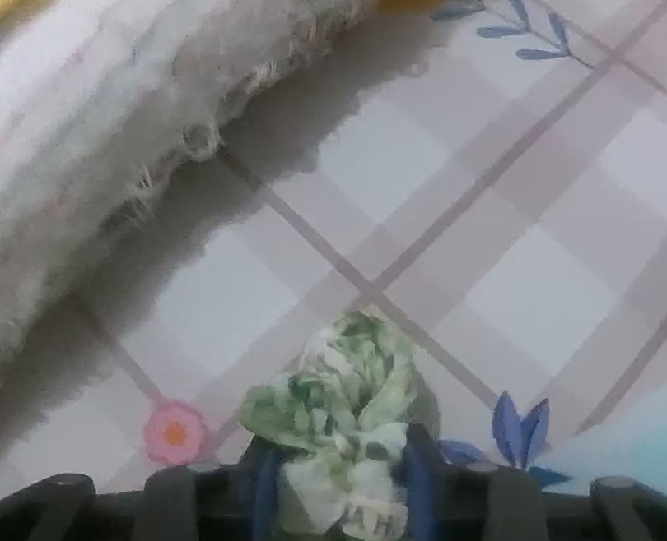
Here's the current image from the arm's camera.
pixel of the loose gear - not in view
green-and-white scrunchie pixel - (342, 444)
